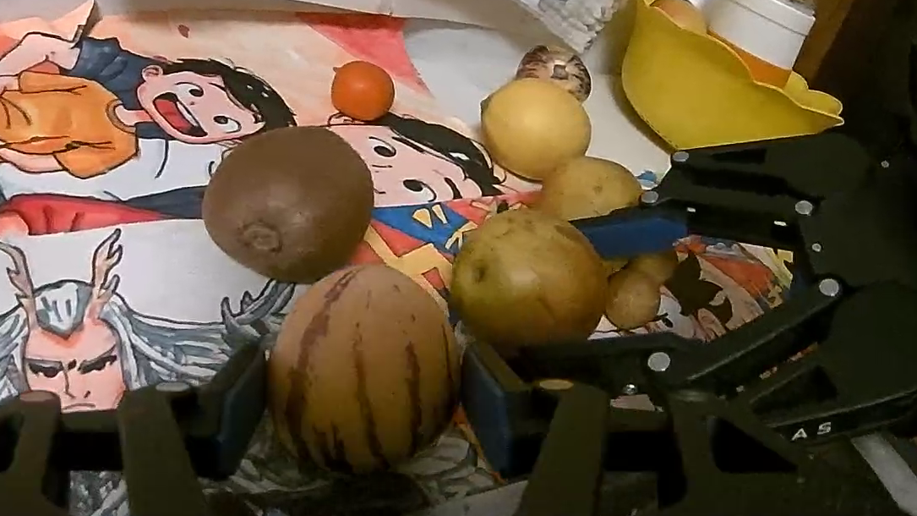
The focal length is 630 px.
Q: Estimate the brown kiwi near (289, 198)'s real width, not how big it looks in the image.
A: 5.5cm
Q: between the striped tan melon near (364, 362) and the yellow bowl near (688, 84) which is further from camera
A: the yellow bowl
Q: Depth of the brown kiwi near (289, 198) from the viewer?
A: 19.7cm
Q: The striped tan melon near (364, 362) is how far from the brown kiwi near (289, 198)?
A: 7.2cm
